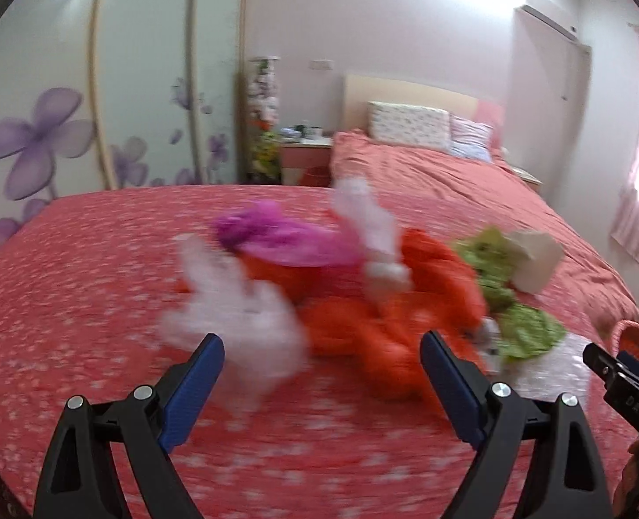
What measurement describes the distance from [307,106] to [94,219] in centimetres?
209.2

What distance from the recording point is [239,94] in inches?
74.97

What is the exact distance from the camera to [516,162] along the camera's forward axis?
2090 millimetres

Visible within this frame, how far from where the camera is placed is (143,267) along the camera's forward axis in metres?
0.280

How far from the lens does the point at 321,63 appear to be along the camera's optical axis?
1822 millimetres

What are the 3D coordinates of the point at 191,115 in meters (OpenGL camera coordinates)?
(-0.772, 0.870, -1.333)

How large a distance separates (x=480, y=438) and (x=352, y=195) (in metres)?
0.157

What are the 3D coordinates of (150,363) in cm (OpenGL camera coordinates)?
(-14.1, -8.5, -18.2)

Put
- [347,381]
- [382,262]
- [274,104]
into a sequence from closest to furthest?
[347,381] < [382,262] < [274,104]

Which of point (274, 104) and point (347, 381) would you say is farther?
point (274, 104)

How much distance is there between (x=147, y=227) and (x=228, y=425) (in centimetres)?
33.1

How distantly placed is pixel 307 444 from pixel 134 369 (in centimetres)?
15.1

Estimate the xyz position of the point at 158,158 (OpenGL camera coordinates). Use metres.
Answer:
(-0.817, 0.515, -1.132)

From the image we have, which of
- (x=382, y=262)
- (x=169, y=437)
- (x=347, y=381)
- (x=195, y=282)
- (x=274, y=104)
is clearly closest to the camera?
(x=169, y=437)

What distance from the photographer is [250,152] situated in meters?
2.196

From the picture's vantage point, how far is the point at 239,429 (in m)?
0.150

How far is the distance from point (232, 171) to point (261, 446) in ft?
7.393

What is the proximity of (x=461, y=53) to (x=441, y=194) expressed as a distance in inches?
65.44

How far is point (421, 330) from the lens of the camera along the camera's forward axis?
0.184 meters

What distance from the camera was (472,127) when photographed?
1852mm

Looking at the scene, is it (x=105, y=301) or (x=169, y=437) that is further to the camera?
(x=105, y=301)

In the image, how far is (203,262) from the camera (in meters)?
0.168
